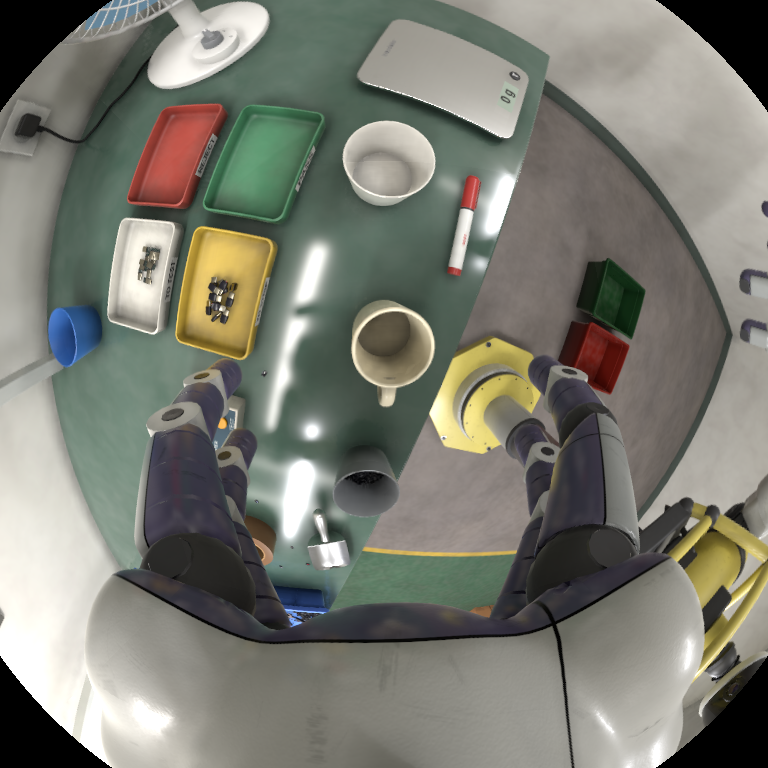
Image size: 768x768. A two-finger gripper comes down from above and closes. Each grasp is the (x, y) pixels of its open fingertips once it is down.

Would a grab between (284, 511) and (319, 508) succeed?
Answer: No

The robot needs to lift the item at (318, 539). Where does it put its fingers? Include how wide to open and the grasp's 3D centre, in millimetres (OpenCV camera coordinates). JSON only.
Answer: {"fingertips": [[304, 519], [340, 523]], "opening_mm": 66, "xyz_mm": [-110, 246, 460]}

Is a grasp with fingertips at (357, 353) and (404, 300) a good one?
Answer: Yes

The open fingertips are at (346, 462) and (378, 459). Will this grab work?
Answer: No

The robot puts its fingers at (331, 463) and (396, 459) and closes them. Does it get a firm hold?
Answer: Yes

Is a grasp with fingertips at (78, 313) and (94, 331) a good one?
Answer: No

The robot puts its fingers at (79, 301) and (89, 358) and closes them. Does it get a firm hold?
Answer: Yes

